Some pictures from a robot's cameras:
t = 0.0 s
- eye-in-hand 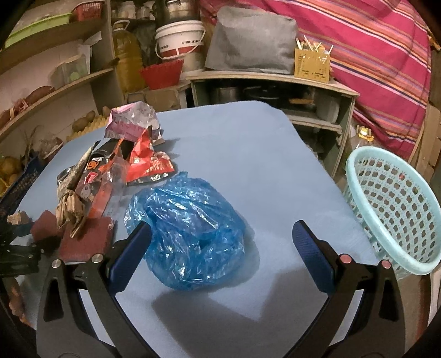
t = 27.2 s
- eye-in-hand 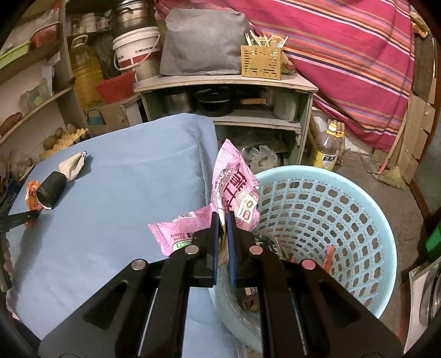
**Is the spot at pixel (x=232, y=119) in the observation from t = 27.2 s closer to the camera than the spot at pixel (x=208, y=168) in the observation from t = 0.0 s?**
No

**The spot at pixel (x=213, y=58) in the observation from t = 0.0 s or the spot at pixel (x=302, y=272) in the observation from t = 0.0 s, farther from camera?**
The spot at pixel (x=213, y=58) in the observation from t = 0.0 s

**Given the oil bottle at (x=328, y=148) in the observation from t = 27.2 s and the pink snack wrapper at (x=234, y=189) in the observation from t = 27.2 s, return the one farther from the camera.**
The oil bottle

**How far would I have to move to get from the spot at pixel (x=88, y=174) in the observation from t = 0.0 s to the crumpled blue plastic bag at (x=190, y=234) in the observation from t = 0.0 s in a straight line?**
15.1 cm

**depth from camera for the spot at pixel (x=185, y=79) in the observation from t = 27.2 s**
62.3 cm

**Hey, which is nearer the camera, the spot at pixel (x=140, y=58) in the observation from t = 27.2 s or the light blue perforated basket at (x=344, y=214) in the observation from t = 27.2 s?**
The light blue perforated basket at (x=344, y=214) in the observation from t = 27.2 s

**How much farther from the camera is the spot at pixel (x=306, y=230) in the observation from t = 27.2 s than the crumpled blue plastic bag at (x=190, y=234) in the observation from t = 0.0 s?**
18.3 cm

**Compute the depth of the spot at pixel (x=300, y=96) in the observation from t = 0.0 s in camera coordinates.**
73.8 cm

